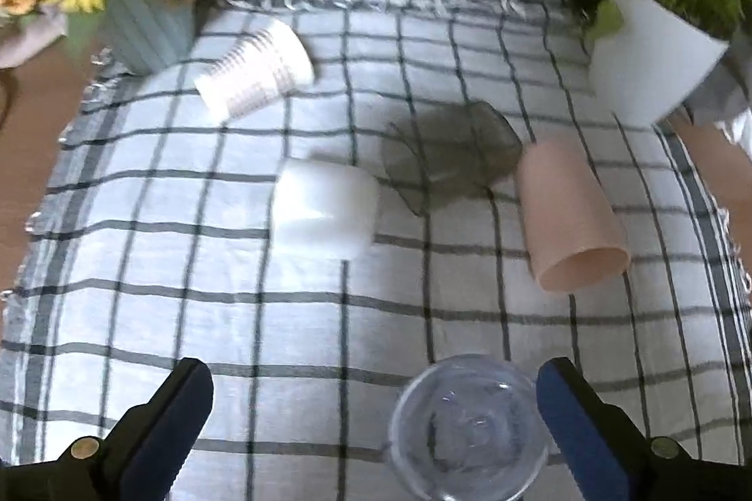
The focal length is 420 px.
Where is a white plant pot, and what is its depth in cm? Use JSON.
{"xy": [644, 69], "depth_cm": 33.0}
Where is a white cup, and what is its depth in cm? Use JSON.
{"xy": [324, 212], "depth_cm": 25.8}
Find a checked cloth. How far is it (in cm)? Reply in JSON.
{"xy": [151, 264], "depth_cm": 29.4}
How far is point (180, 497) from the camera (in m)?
0.221
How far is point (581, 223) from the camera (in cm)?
25.3
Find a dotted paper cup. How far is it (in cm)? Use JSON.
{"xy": [268, 63], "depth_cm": 32.6}
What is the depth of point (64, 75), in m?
0.409
